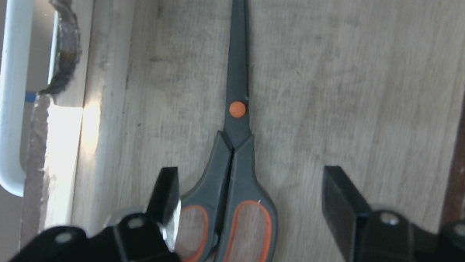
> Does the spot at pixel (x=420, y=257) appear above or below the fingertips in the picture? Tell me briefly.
The spot at pixel (x=420, y=257) appears below the fingertips in the picture.
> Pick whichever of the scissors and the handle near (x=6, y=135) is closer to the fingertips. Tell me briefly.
Closest is the scissors.
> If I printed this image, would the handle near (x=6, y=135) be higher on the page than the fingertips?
Yes.
